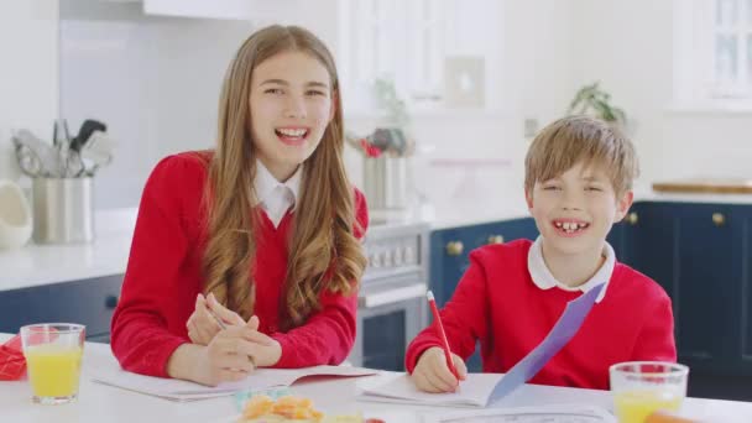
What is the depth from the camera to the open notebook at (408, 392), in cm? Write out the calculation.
Edges: (359, 390), (492, 390)
Real size across the line of sight ≈ 17.8 cm
Apparent size = 492 − 359 = 133 px
Focal length ≈ 1320 px
Depth = focal length × real size / apparent size = 1320 × 17.8 / 133 = 176.7 cm
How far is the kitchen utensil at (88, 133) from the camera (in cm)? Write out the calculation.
Edges: (69, 148), (103, 122)
Real size across the line of sight ≈ 11.3 cm
Apparent size = √((103 − 69)² + (148 − 122)²) = 43 px
Depth = focal length × real size / apparent size = 1320 × 11.3 / 43 = 346.9 cm
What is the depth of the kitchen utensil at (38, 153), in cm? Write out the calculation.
Edges: (31, 131), (31, 177)
Real size across the line of sight ≈ 12.0 cm
Apparent size = 177 − 131 = 46 px
Depth = focal length × real size / apparent size = 1320 × 12.0 / 46 = 344.3 cm
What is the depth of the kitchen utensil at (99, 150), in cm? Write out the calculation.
Edges: (95, 131), (95, 173)
Real size across the line of sight ≈ 11.3 cm
Apparent size = 173 − 131 = 42 px
Depth = focal length × real size / apparent size = 1320 × 11.3 / 42 = 355.1 cm
